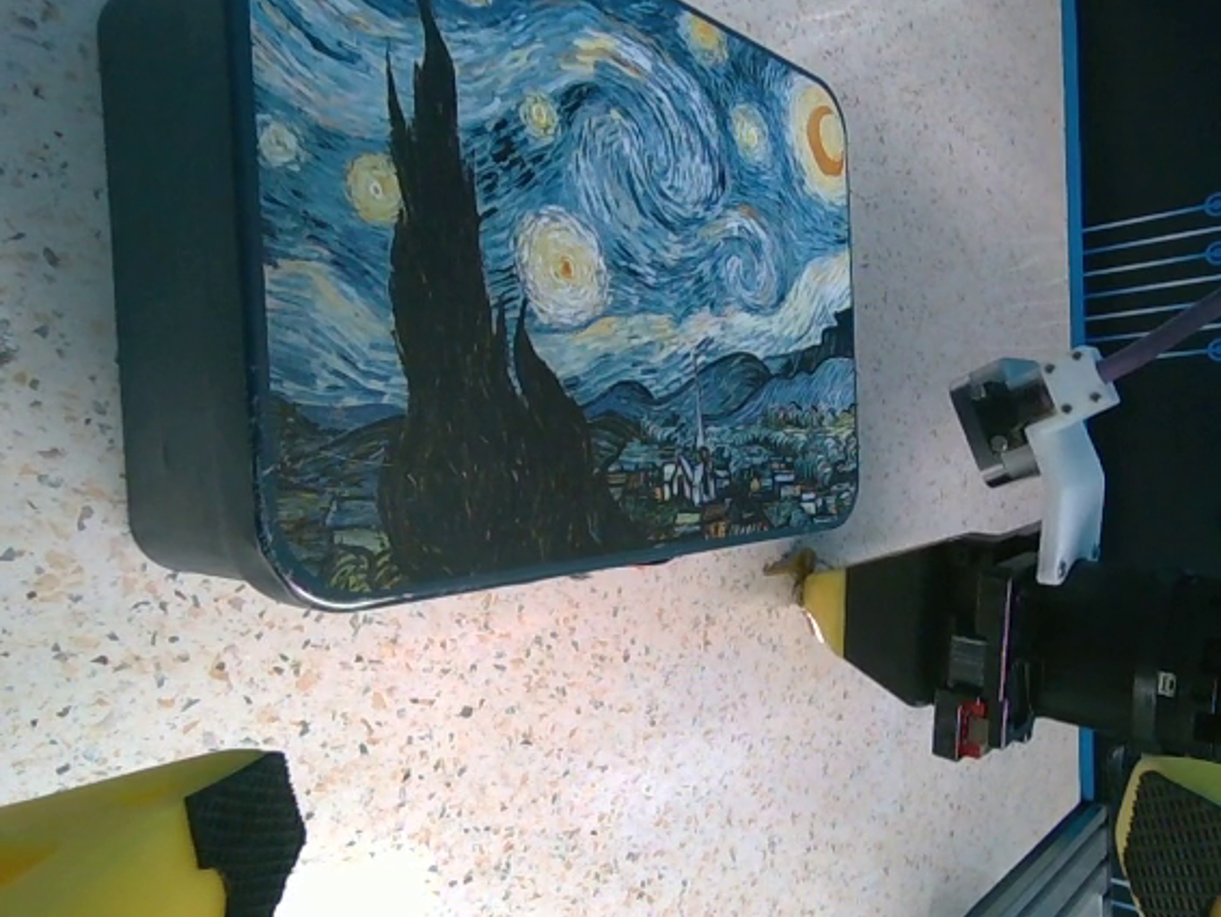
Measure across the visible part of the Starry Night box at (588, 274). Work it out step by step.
Real size ≈ 18.1 cm
Edge pixels: (117, 295), (848, 263)
Apparent size = √((848 - 117)² + (295 - 263)²) = 732 px
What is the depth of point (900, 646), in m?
0.29
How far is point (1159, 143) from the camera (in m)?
0.67
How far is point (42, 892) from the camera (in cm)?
6.2
